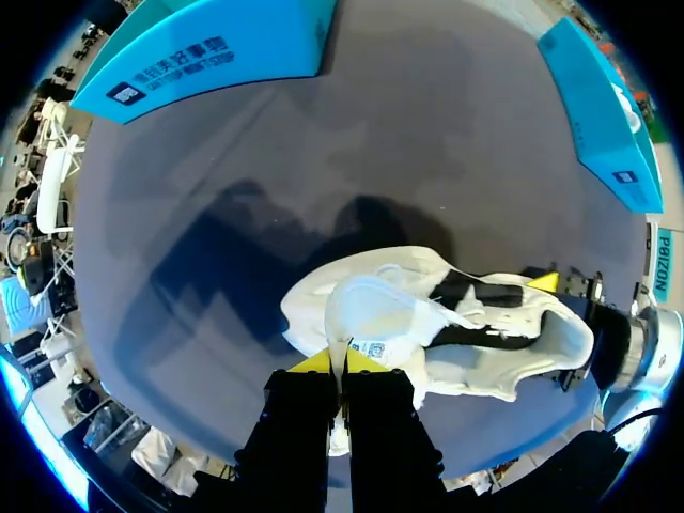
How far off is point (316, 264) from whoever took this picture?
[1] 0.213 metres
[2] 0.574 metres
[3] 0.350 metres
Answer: 1
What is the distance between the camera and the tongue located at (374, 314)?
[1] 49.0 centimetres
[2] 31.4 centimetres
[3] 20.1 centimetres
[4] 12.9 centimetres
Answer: 4
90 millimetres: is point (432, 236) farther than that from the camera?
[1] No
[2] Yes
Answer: 2
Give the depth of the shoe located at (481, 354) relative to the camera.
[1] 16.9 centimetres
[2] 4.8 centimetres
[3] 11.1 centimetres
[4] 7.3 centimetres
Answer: 1
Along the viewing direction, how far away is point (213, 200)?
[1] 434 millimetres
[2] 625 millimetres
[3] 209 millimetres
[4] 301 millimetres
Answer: 3
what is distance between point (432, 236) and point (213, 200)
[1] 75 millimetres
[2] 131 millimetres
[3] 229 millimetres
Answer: 3
